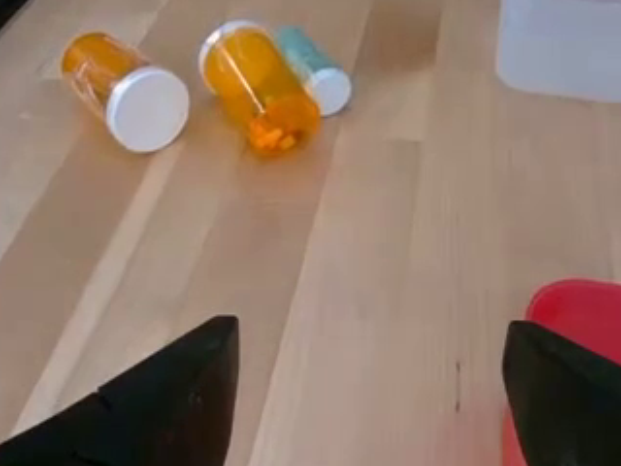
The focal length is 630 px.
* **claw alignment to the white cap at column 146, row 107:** 10.0 centimeters left; 1.0 centimeters up
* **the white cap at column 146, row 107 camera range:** 32.5 centimeters
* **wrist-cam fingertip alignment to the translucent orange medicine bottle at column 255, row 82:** 4.4 centimeters left; 2.1 centimeters up
